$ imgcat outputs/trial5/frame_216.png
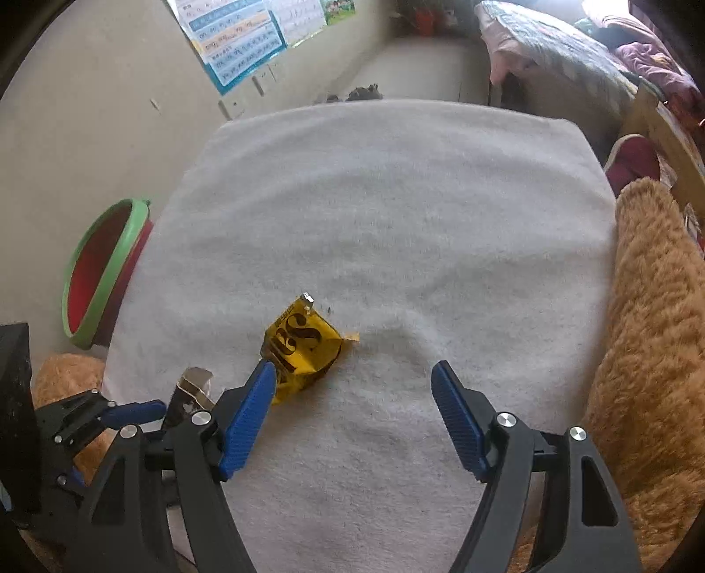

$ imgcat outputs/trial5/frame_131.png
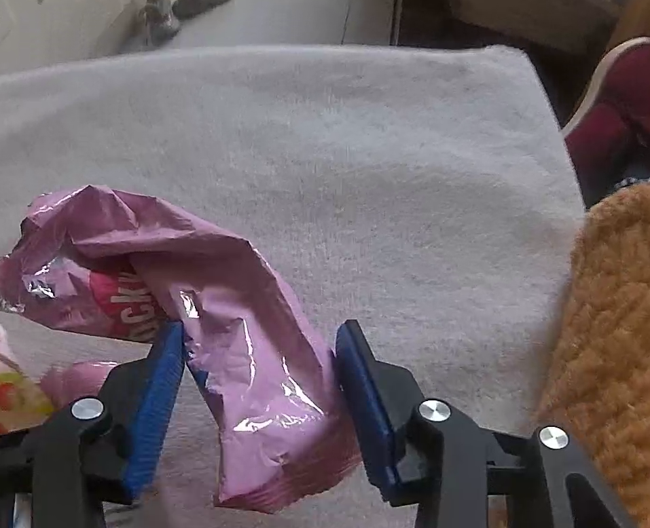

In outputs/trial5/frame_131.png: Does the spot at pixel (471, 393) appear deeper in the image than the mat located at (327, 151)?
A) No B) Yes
A
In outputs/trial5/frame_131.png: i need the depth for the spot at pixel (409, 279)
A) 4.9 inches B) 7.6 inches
B
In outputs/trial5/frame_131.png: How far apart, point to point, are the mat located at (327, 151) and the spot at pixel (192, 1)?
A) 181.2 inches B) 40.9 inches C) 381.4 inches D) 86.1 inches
B
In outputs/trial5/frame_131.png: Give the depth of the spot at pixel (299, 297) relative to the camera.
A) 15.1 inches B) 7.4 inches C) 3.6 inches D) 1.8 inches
B
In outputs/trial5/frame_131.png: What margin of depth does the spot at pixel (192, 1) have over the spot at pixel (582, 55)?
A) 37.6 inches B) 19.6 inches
B
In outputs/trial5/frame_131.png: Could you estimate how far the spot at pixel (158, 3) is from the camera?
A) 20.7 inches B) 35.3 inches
B
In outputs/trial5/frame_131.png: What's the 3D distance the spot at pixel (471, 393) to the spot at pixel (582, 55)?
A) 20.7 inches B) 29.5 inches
A
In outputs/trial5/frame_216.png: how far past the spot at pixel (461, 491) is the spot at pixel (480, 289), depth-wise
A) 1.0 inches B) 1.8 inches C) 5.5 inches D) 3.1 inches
B
